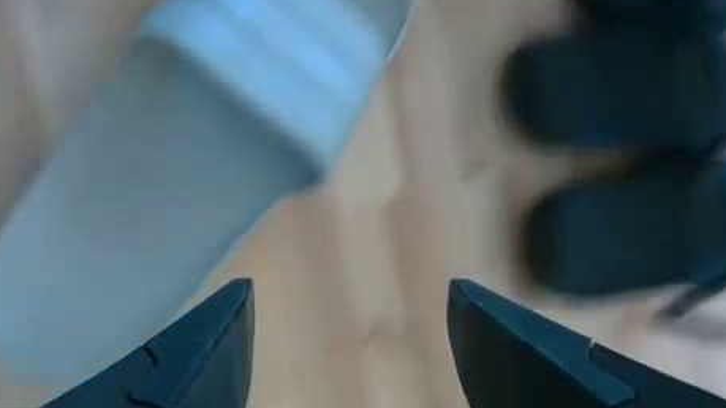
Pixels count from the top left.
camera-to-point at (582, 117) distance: 32.8 cm
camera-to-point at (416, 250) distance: 31.0 cm
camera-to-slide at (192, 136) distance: 24.5 cm
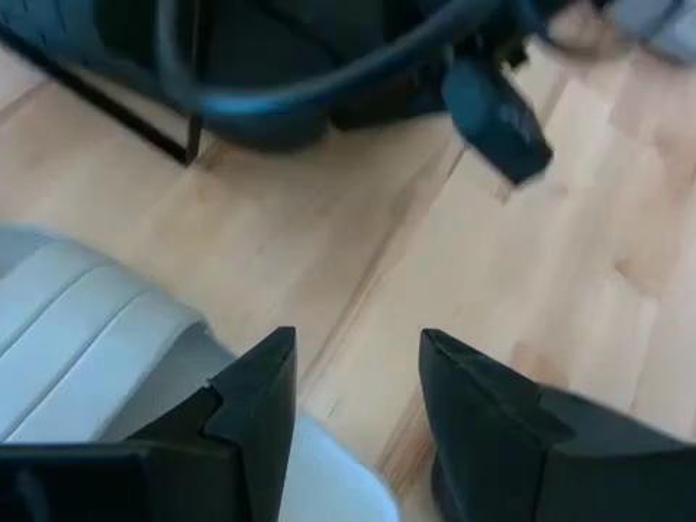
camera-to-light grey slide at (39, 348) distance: 16.5 cm
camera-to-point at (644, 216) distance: 37.5 cm
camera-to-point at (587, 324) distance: 32.2 cm
